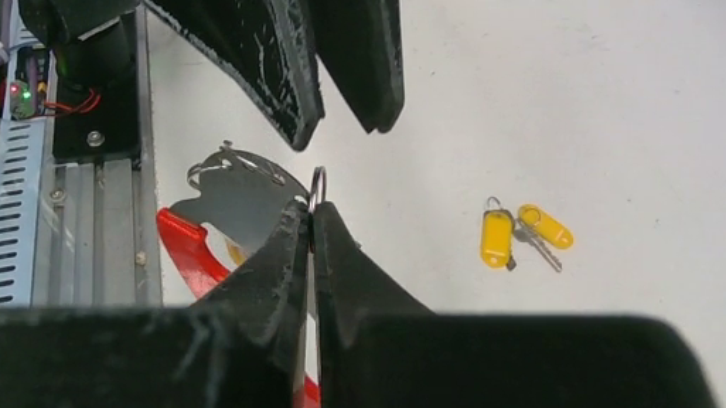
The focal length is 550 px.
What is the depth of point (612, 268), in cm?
43.6
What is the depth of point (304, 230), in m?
0.121
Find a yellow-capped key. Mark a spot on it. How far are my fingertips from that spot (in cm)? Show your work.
Where the fingertips would meet: at (312, 213), depth: about 14.9 cm
Yellow-capped key: at (531, 216), depth: about 45.3 cm
Forward = object depth - fingertip depth = 45.3 - 14.9 = 30.4 cm
Right of the fingertips: about 17.8 cm
Down from the fingertips: about 3.8 cm
Distance = sqrt(forward^2 + right^2 + down^2) = sqrt(30.4^2 + 17.8^2 + 3.8^2) = 35.4 cm
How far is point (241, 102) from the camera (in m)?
0.503
